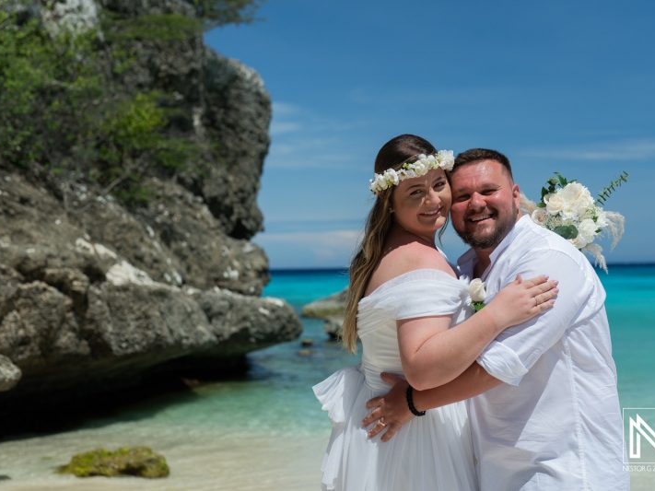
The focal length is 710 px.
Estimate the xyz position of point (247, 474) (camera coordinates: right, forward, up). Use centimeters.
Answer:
(-86, 769, -247)

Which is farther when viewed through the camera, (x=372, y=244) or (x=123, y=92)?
(x=123, y=92)

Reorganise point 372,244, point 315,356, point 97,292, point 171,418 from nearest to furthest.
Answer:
1. point 372,244
2. point 97,292
3. point 171,418
4. point 315,356

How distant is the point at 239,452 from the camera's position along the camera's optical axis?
8.70m

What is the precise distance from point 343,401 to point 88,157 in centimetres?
836

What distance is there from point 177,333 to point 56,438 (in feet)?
6.48

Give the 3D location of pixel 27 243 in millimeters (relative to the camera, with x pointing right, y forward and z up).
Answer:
(-3421, 8143, 21)

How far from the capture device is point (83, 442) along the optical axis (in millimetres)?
8838

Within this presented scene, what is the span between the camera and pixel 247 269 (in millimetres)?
13243

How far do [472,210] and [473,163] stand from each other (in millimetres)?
223

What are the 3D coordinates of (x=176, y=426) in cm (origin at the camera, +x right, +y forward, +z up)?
(-211, 998, -253)

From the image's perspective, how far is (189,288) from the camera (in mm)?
11337

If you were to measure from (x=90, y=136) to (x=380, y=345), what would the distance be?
30.1ft

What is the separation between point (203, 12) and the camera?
53.8 ft

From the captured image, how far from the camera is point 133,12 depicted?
14393mm

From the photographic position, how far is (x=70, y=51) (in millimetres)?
11323

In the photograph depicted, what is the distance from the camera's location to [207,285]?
12220 millimetres

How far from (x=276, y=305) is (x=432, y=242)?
378 inches

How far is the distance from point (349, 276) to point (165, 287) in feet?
21.6

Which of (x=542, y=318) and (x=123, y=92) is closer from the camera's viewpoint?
(x=542, y=318)

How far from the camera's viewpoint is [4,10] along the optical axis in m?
9.89

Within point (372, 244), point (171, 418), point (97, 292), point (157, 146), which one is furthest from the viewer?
point (157, 146)

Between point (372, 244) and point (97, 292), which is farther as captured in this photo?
point (97, 292)
